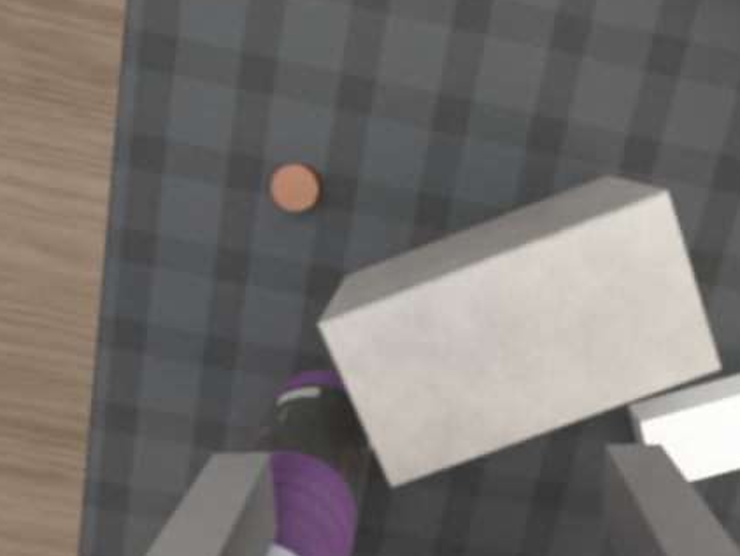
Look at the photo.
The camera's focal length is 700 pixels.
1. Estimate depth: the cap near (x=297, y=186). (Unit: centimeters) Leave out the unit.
25.6
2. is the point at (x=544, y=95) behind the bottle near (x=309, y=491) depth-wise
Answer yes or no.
yes
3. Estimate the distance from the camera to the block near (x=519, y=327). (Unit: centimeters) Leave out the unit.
20.0
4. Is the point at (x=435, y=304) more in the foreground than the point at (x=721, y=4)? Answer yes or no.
yes
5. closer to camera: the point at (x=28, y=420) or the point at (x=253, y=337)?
point at (x=253, y=337)
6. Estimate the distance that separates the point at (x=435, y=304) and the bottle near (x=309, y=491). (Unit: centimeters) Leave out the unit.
6.3
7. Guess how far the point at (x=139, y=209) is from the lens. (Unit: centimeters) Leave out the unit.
27.6
